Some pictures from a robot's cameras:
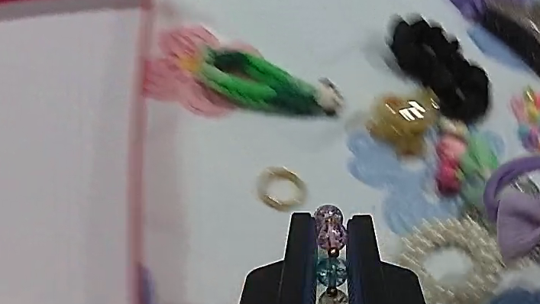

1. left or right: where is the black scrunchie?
right
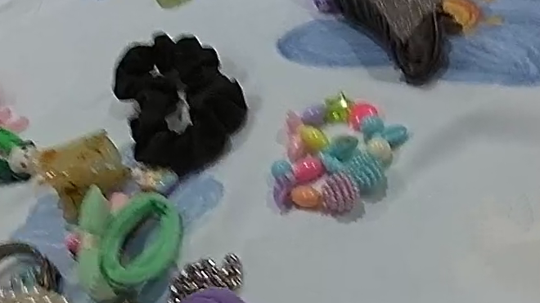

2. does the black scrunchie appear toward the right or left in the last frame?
left
